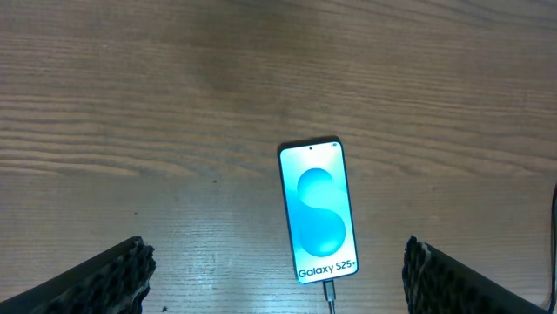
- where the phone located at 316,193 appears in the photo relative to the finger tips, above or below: above
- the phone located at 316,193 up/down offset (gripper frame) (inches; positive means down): +4.1
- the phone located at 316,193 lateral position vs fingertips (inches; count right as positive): +1.6
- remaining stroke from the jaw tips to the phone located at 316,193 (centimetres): 19.8
